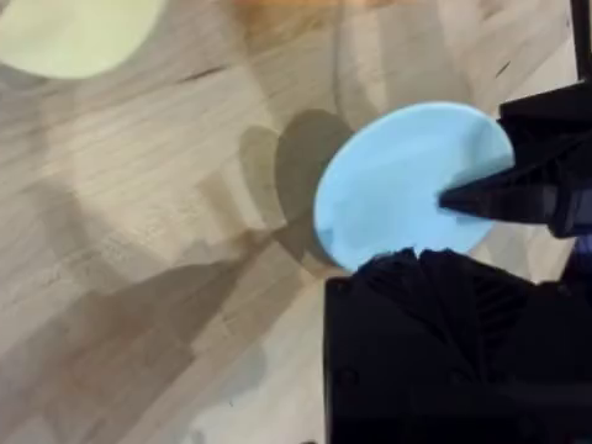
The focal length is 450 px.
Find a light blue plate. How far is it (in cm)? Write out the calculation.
Pixel: (434, 146)
Opposite edges: (316, 198), (510, 167)
Span in the image = sqrt((510 - 316)^2 + (198 - 167)^2) = 196 px
Real span ≈ 10.3 cm
Distance from the camera = focal length * real span / span in the image = 450 * 10.3 / 196 = 23.6 cm
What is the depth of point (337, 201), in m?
0.24
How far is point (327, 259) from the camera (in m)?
0.29
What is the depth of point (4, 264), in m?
0.16
